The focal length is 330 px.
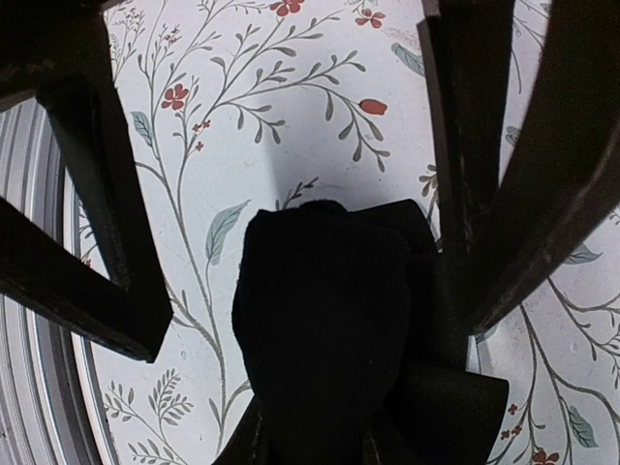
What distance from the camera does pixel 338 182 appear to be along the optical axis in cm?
12.2

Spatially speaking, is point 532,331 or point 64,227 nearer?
point 532,331

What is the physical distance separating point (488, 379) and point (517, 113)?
0.106 meters

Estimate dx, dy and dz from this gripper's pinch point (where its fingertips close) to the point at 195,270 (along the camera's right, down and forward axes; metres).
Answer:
(-0.047, -0.036, 0.031)

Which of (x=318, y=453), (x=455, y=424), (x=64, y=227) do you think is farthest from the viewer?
(x=64, y=227)

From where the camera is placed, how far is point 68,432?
0.420 feet

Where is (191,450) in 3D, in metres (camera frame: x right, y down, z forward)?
(-0.050, 0.092, 0.110)

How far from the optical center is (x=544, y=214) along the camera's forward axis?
0.097ft

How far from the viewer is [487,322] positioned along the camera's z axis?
0.049m

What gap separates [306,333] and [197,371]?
0.223 ft

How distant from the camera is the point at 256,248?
0.092 metres

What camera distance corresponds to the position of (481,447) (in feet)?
0.278

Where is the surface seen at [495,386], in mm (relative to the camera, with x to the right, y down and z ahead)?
(61, 51, 89)

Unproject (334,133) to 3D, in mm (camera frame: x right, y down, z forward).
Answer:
(9, -38, 127)

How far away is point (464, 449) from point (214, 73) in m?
0.189

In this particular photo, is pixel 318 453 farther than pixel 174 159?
No

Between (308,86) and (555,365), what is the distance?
0.498 feet

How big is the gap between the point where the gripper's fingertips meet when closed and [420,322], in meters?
0.040

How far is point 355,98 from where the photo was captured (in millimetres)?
129

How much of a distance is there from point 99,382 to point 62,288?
0.386 feet

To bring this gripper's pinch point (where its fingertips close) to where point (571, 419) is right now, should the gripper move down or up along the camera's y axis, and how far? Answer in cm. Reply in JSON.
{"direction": "down", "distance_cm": 2.3}

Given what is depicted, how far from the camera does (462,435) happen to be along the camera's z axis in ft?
0.281

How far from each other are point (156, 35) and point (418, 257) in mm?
190

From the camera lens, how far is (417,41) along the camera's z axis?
0.130m

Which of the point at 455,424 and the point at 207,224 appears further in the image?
the point at 207,224

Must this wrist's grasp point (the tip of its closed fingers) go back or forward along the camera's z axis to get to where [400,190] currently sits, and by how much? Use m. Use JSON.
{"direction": "forward", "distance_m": 0.024}

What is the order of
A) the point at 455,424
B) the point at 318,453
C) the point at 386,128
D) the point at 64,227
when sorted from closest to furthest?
the point at 318,453
the point at 455,424
the point at 386,128
the point at 64,227
